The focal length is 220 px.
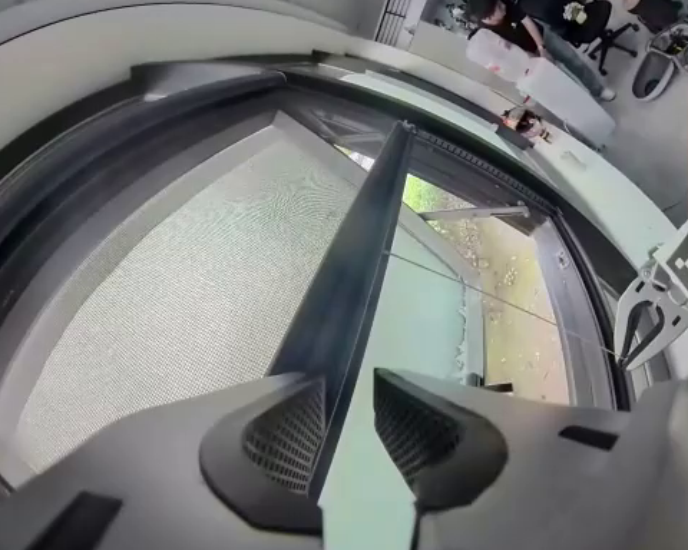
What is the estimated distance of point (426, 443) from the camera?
7.2 centimetres

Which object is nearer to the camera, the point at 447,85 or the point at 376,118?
the point at 376,118

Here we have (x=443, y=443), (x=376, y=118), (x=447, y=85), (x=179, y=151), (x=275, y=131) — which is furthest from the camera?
(x=447, y=85)

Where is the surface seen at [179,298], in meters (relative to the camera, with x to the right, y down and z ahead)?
(-0.221, 0.033, 0.252)

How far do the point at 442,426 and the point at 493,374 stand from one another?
1.819 ft

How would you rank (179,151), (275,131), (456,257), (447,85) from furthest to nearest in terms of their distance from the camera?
(447,85) → (456,257) → (275,131) → (179,151)

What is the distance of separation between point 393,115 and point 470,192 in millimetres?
275

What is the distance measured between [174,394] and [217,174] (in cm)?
36.7

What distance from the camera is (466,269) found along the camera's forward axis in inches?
24.91

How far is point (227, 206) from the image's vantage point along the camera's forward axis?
1.122 feet

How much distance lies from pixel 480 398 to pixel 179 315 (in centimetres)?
32.0

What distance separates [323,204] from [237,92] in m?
0.294

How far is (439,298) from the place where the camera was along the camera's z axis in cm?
54.4

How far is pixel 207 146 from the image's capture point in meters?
0.319

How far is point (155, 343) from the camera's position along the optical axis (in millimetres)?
216

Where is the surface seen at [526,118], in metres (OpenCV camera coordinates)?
(1.726, -1.477, 1.369)

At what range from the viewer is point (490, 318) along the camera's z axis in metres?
0.547

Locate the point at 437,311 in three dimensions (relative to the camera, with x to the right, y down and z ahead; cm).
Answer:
(23.7, 9.4, 51.7)

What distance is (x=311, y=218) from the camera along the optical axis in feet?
1.409

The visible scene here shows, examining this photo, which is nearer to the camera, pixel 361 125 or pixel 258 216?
pixel 258 216

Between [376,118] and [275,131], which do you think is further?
[275,131]

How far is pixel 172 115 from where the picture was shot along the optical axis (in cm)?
21.9

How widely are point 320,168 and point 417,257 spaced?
350mm
